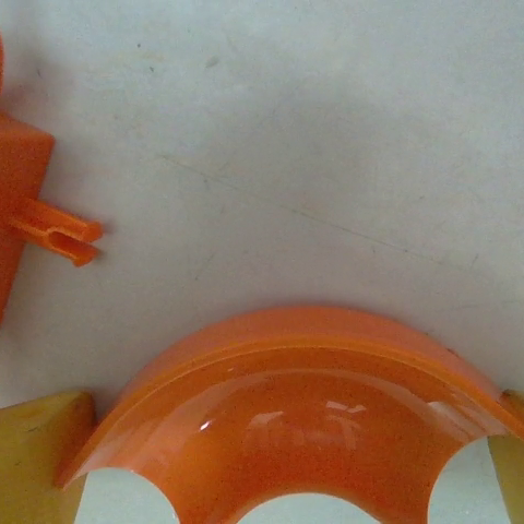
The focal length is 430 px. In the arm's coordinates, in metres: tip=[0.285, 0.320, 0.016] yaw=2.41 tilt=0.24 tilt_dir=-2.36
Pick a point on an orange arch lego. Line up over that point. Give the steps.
Orange arch lego: at (330, 401)
Spot straight below the gripper: (294, 415)
Offset right in the image ≈ 0.006 m
Offset up in the image ≈ 0.008 m
Image right, in the arm's axes = (cos(yaw), sin(yaw)) = (cos(2.41), sin(2.41)) = (-0.744, 0.668)
Image up, in the arm's axes = (-sin(yaw), cos(yaw)) = (-0.668, -0.744)
Move = offset right × image right + offset up × image up = 0.006 × (-0.744, 0.668) + 0.008 × (-0.668, -0.744) = (-0.010, -0.002) m
New position = tip + move = (0.285, 0.320) + (-0.010, -0.002) = (0.275, 0.318) m
Length of the move = √((-0.010)² + (-0.002)²) = 0.010 m
Lined up before moving (within 0.02 m)? 0.010 < 0.02, so yes
